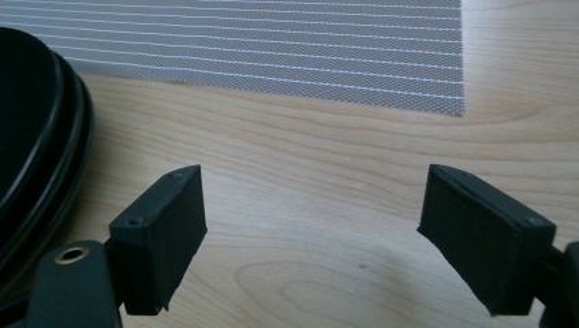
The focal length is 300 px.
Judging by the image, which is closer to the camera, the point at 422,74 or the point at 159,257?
the point at 159,257

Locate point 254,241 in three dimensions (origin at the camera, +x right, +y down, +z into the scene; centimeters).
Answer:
(-1.6, 3.6, 14.0)

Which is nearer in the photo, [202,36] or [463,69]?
[463,69]

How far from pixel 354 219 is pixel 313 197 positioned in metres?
0.022

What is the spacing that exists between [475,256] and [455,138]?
98 mm

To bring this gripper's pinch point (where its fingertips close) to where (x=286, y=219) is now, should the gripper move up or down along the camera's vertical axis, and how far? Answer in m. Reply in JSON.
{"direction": "down", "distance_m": 0.020}

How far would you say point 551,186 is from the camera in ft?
0.439

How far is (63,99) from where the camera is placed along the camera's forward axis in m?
0.143

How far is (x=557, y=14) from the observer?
0.629 ft

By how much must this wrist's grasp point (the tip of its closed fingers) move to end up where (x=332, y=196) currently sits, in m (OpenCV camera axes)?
(0.013, 0.009, 0.034)

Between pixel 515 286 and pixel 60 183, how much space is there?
163 millimetres

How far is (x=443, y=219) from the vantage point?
0.085 meters

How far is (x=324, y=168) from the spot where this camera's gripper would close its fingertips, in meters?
0.044

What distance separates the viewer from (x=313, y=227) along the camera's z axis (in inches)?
5.48

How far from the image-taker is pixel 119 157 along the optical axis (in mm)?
179

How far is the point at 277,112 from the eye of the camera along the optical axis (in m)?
0.180

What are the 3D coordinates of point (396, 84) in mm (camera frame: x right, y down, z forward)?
(65, -48, 179)

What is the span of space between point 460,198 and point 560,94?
13.8cm

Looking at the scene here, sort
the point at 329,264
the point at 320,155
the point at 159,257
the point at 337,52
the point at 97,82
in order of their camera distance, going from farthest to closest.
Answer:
the point at 97,82 → the point at 337,52 → the point at 320,155 → the point at 329,264 → the point at 159,257

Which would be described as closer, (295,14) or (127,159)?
(127,159)

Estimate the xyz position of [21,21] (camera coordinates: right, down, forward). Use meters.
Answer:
(-0.264, -0.140, 0.291)

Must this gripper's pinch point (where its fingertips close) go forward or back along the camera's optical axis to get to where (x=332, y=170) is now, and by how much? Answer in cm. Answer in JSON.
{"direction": "forward", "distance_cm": 4.2}

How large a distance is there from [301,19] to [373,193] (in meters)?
0.153

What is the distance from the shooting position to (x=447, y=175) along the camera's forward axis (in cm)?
8.5

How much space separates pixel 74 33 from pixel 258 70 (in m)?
0.192

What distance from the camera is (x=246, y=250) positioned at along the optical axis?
0.453 ft

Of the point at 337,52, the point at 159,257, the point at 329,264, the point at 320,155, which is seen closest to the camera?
the point at 159,257
